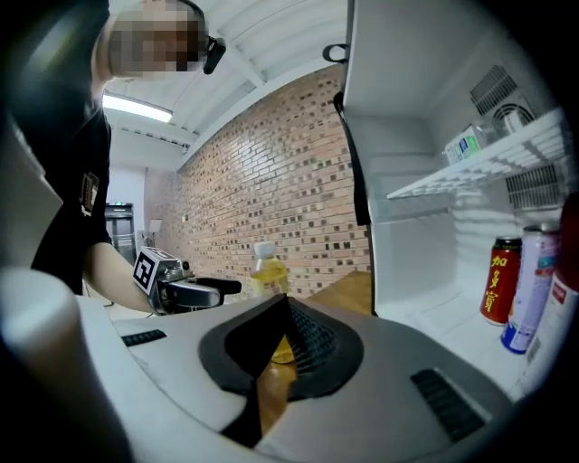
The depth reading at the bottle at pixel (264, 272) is 218 millimeters.
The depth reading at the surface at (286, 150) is 1112 millimeters.
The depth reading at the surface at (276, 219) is 1239 millimeters.
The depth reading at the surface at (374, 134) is 218 millimeters.
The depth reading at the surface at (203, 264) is 2019 millimeters.
